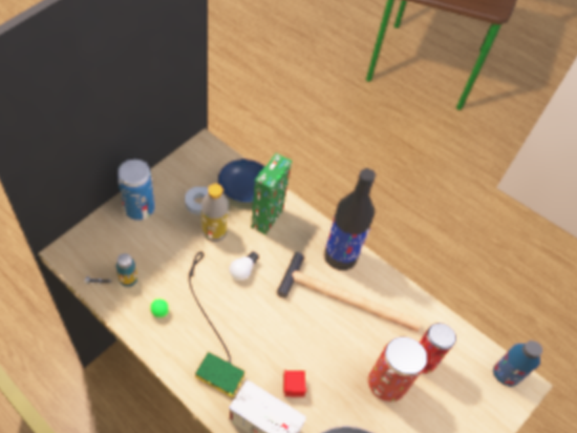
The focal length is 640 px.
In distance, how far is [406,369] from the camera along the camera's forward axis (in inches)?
47.32

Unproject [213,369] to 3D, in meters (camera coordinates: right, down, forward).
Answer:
(-0.153, 0.308, 1.289)

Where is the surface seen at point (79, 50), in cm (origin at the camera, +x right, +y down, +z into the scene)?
(-38.4, -30.9, 114.0)

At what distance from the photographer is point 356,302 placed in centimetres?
141.5

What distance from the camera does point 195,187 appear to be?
154.7cm

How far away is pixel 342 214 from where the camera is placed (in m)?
1.330

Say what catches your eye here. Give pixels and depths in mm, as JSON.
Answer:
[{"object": "jar", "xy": [396, 369], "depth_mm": 1201}, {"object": "bottle", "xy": [518, 363], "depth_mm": 1298}, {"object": "box", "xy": [270, 193], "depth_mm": 1378}, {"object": "can", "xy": [436, 344], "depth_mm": 1259}]

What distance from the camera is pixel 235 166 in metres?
1.599

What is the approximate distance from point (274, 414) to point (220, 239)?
444 millimetres

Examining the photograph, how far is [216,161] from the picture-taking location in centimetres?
162.5

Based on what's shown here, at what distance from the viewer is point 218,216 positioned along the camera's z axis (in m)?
1.404

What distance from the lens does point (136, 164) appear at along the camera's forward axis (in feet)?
4.620
